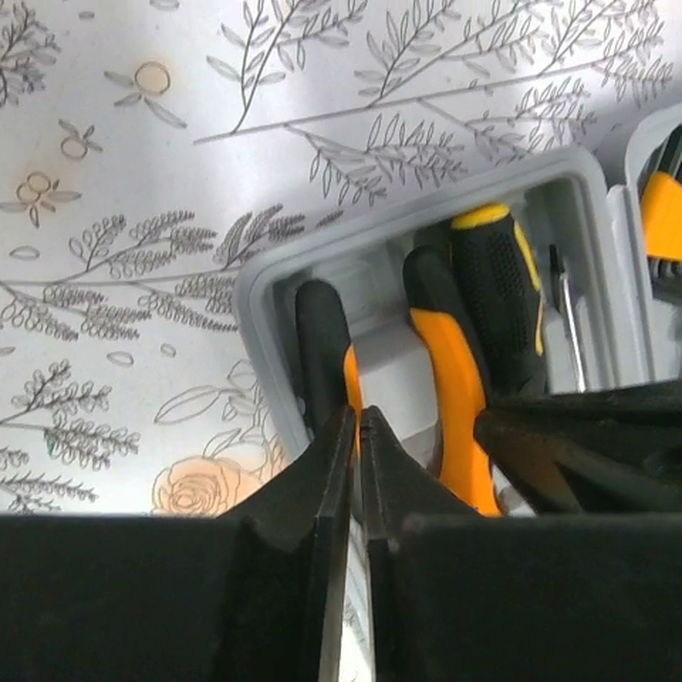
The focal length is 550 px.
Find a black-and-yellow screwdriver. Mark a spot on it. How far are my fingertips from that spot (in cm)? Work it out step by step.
Where the fingertips would meet: at (354, 416), depth ≈ 14.9 cm
Black-and-yellow screwdriver: at (493, 262), depth ≈ 16.1 cm
Forward = object depth − fingertip depth = 16.1 − 14.9 = 1.2 cm
Right of the fingertips ≈ 4.0 cm
Down from the fingertips ≈ -4.4 cm
Distance = √(forward² + right² + down²) = √(1.2² + 4.0² + (-4.4)²) = 6.1 cm
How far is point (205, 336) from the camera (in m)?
0.164
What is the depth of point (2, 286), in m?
0.144
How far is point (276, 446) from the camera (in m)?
0.180
